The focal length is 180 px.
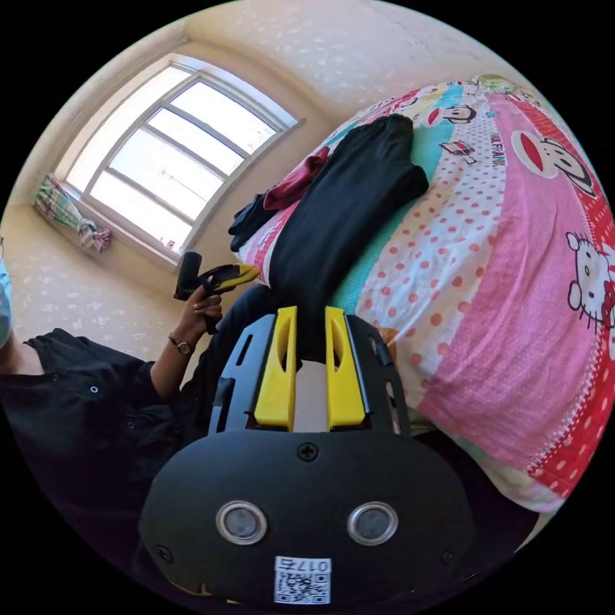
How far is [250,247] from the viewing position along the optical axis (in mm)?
652

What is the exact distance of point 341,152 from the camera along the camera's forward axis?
36.4cm

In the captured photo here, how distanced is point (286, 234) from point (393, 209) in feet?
0.784

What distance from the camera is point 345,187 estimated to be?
28.6 cm

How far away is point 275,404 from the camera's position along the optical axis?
6.4cm

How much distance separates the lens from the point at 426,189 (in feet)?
0.610

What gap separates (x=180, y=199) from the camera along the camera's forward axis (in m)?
1.240

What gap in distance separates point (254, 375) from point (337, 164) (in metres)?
0.498

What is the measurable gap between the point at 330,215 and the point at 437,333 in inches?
9.80

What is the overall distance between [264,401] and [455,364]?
12.5 centimetres

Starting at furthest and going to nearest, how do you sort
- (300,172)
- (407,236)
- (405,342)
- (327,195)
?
1. (300,172)
2. (327,195)
3. (407,236)
4. (405,342)

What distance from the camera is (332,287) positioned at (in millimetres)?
230

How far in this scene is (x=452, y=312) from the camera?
10.9cm

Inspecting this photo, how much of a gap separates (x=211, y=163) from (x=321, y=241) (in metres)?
1.870

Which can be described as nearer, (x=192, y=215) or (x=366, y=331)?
(x=366, y=331)

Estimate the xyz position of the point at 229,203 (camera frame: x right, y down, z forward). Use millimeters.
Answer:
(-696, -973, 1338)

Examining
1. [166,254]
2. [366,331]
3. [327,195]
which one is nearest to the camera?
[366,331]

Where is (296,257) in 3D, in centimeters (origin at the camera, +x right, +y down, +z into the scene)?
(-2.1, -9.8, 30.8)

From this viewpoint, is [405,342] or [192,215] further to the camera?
[192,215]

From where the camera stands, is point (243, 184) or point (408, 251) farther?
point (243, 184)

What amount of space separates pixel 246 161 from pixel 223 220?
0.656 metres

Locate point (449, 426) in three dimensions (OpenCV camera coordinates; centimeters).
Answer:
(11.1, 8.9, 9.9)

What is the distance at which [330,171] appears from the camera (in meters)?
0.359
